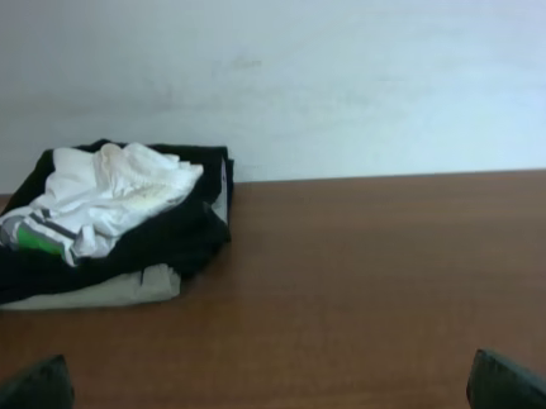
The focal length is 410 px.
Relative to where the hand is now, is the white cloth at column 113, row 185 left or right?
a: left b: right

a: left

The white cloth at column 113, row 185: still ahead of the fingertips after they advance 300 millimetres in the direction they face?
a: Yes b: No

a: Yes

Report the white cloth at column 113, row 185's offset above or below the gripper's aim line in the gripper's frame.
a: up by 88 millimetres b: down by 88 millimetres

b: down by 88 millimetres

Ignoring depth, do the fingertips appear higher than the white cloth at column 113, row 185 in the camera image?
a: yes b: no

b: no

